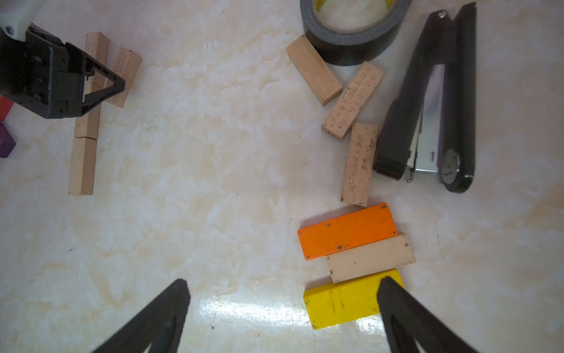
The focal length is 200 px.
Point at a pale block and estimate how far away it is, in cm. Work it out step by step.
Location: (371, 259)
Opposite edges: (330, 271), (410, 246)
Apparent size = sqrt((410 - 330)**2 + (271 - 246)**2) = 84 px
Physical size ~ 7.5 cm
Depth = focal length * physical size / apparent size = 200 * 7.5 / 84 = 17.9 cm
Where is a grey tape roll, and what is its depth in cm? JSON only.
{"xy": [350, 39], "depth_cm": 19.2}
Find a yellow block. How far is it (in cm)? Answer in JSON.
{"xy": [342, 301], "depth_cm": 18.3}
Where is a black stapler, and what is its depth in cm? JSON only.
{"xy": [439, 100], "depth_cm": 17.5}
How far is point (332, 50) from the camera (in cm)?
20.5
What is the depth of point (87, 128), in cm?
28.1
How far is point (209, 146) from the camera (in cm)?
24.9
